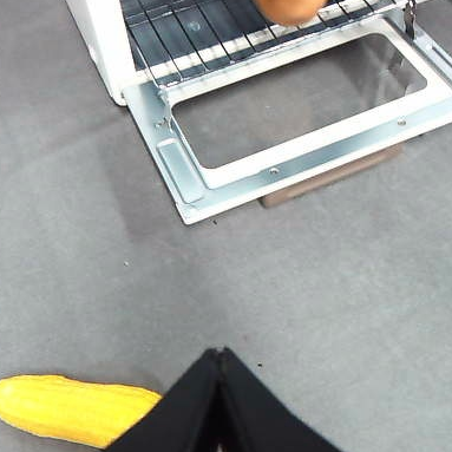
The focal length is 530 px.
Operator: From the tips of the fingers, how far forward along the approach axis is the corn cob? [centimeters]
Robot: 20.3 cm
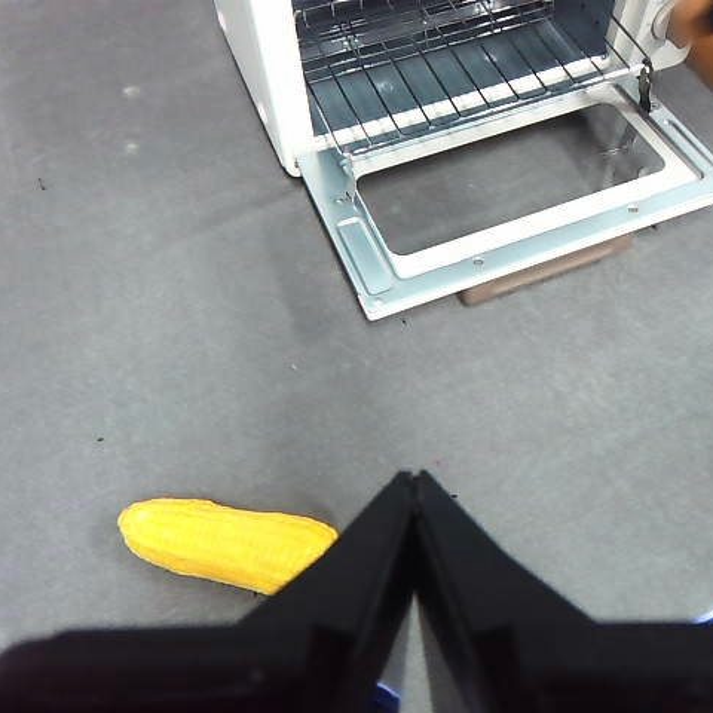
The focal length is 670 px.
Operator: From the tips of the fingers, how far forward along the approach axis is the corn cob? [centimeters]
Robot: 20.7 cm
